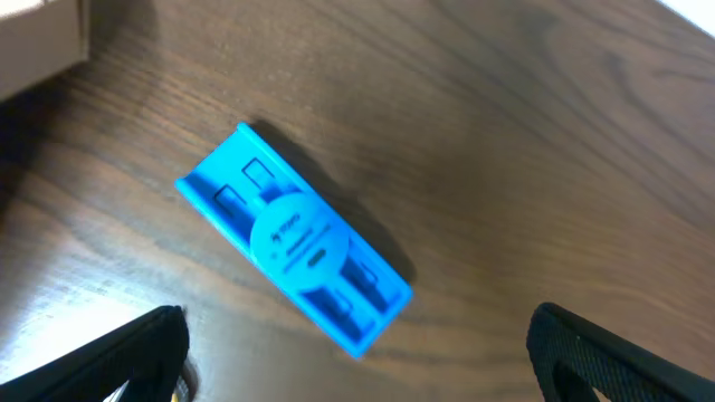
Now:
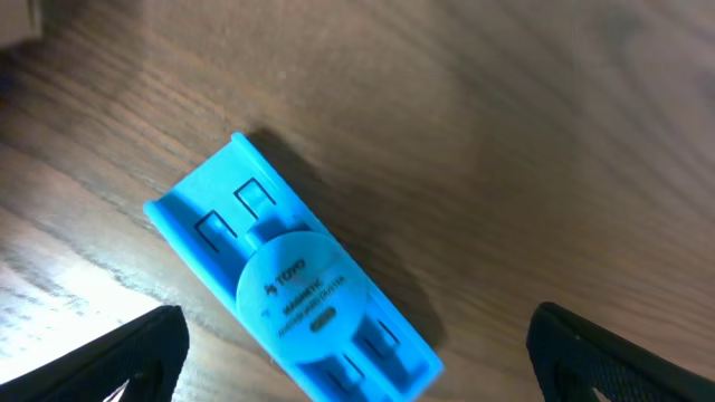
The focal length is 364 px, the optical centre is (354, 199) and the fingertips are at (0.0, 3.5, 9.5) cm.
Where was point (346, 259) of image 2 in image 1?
[332, 213]
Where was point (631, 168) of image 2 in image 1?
[555, 134]
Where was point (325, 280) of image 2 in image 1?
[316, 229]
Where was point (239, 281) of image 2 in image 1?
[251, 234]
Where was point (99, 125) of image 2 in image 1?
[133, 125]
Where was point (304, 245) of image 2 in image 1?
[298, 203]
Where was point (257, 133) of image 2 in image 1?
[255, 123]
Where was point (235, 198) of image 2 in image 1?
[242, 174]
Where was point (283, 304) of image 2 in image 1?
[285, 248]
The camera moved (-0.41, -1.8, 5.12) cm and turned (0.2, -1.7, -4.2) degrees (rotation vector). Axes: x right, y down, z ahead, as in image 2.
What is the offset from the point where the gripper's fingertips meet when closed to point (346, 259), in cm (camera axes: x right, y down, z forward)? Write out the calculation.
Same point in image 1: (332, 213)
Lens distortion: small
Corrected for the turn = (332, 213) rotated by (-0.2, 1.7, 4.2) degrees = (342, 213)
Disparity in y = 213 - 259 = -46 px
Pixels from centre = 213 - 199 = 14 px
Depth = (focal length * move down - pixels from centre * move ahead) / disparity = (364 * (-1.8) - 14 * 5.12) / (-46) = (-655.2 - 71.68) / (-46) = -726.88 / (-46) = 15.8 cm
Right of the camera = (x - centre x) * depth / focal length = (346 - 354) * 15.8 / 364 = -0.3 cm
Down from the camera = (y - centre y) * depth / focal length = (259 - 199) * 15.8 / 364 = 2.6 cm
Offset = (right, down, depth) - fingertips = (-0.3, 2.6, 15.8) - (0.0, 3.5, 9.5) = (-0.3, -0.9, 6.3) cm
If I closed now, would that point be between the fingertips? no
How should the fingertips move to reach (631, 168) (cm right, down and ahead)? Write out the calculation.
Same point in image 1: (555, 134)
Lens distortion: small
Corrected for the turn = (555, 134) rotated by (-0.2, 1.7, 4.2) degrees = (573, 150)
Disparity in x = 573 - 631 = -58 px
Pixels from centre = 573 - 354 = 219 px
Depth = (focal length * move right - pixels from centre * move ahead) / disparity = (364 * (-0.41) - 219 * 5.12) / (-58) = (-149.24 - 1121.28) / (-58) = -1270.52 / (-58) = 21.9 cm
Right of the camera ≈ 16.9 cm
Down from the camera ≈ -1.9 cm
Offset = (right, down, depth) - fingertips = (16.9, -1.9, 21.9) - (0.0, 3.5, 9.5) = (16.9, -5.4, 12.4) cm
If I closed now, would that point be between the fingertips? no
